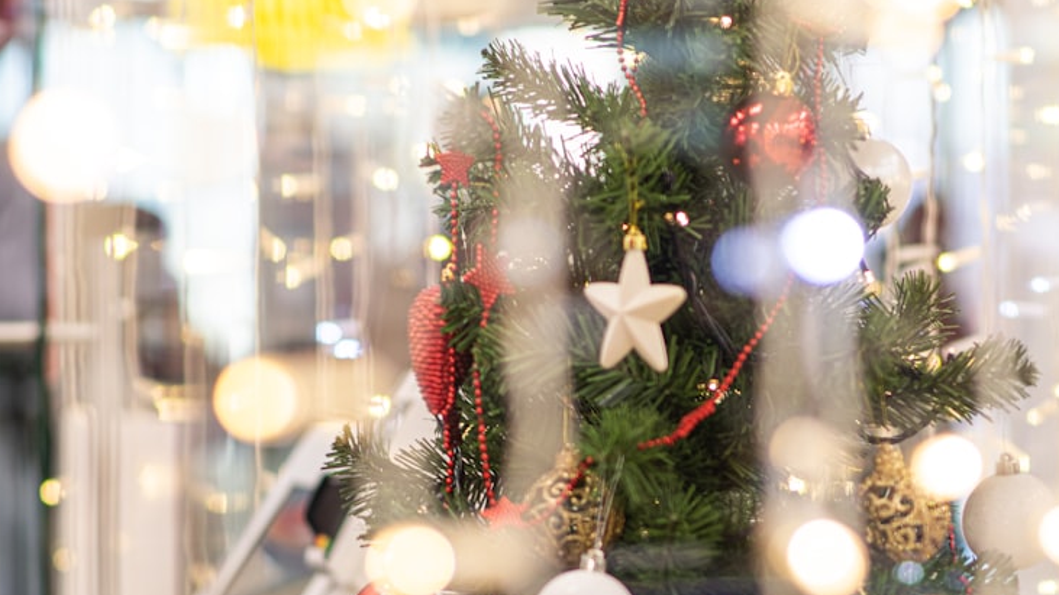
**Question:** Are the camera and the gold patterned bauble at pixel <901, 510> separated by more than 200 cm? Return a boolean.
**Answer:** False

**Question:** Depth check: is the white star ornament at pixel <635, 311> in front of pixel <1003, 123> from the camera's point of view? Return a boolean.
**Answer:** True

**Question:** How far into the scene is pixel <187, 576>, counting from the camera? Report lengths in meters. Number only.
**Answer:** 1.704

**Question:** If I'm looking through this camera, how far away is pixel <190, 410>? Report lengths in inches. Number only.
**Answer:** 66.9

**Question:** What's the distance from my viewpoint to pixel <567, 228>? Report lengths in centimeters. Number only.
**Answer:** 117.7

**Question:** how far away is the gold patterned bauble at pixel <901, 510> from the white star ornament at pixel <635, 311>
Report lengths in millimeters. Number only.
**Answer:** 228

